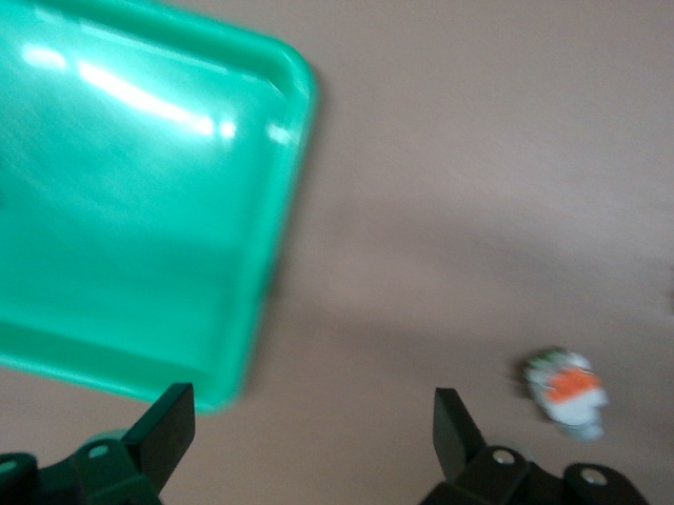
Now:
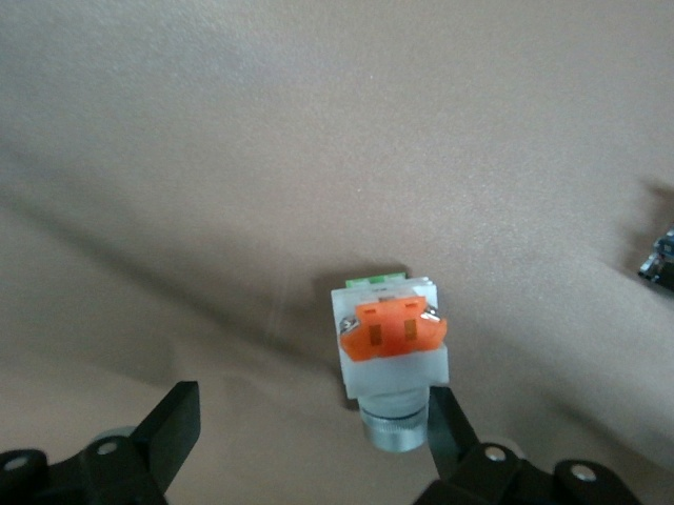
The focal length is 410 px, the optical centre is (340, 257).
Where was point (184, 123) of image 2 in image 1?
[440, 315]
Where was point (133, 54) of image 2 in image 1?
[413, 294]
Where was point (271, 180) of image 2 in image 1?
[484, 327]
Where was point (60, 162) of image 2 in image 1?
[389, 348]
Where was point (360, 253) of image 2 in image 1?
[534, 346]
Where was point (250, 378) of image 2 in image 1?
[491, 420]
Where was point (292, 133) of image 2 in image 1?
[489, 304]
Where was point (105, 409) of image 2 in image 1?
[424, 453]
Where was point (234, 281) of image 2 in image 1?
[475, 376]
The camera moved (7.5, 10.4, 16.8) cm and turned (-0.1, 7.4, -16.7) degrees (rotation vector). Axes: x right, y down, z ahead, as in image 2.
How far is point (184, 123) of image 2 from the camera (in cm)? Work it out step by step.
Match in image 1: (440, 315)
Lens distortion: small
Corrected for the turn = (440, 315) rotated by (0.1, -7.4, 16.7) degrees = (366, 331)
Parallax in y = 331 - 123 = 208 px
Pixels from centre = 331 - 257 = 74 px
Depth = (focal length * move down - pixels from centre * move ahead) / parallax = (410 * 10.4 - 74 * 16.8) / 208 = (4264 - 1243.2) / 208 = 3020.8 / 208 = 14.5 cm
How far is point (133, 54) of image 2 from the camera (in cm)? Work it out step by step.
Match in image 1: (413, 294)
Lens distortion: small
Corrected for the turn = (413, 294) rotated by (0.1, -7.4, 16.7) degrees = (347, 304)
Parallax in y = 304 - 54 = 250 px
Pixels from centre = 304 - 257 = 47 px
Depth = (focal length * move down - pixels from centre * move ahead) / parallax = (410 * 10.4 - 47 * 16.8) / 250 = (4264 - 789.6) / 250 = 3474.4 / 250 = 13.9 cm
